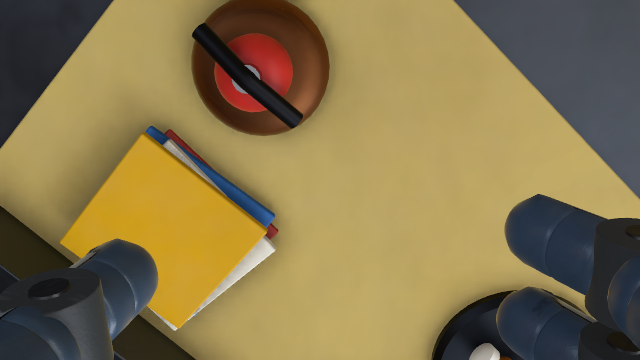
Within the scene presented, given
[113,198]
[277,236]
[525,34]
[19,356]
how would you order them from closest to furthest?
[19,356]
[525,34]
[113,198]
[277,236]

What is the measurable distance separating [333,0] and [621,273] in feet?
1.19

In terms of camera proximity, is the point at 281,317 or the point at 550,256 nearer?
the point at 550,256

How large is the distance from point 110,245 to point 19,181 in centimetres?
42.0

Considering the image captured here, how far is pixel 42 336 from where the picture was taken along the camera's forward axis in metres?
0.09

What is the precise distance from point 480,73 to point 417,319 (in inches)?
9.07

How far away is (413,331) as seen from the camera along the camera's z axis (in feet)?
1.67

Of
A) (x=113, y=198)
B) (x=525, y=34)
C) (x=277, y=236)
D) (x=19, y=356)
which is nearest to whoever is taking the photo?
(x=19, y=356)

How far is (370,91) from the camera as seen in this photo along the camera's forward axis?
437mm

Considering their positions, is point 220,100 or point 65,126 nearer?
point 220,100

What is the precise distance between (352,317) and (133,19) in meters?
0.32

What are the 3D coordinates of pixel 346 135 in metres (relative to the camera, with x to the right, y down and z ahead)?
(0.022, -0.037, 0.450)

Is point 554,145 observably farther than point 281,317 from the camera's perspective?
No

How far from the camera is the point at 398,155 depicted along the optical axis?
45.3 cm

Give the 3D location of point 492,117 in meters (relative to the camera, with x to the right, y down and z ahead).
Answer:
(0.140, -0.051, 0.438)

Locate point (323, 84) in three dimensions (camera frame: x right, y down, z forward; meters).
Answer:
(0.003, -0.075, 0.424)

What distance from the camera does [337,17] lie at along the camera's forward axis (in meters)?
0.42

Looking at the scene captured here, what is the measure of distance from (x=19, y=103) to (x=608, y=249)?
0.48 metres

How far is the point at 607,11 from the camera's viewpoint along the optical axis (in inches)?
16.19

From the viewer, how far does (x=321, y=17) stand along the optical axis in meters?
0.42

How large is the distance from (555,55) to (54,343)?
42.2 centimetres

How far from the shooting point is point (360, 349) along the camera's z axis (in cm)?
51.8

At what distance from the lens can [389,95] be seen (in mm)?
437
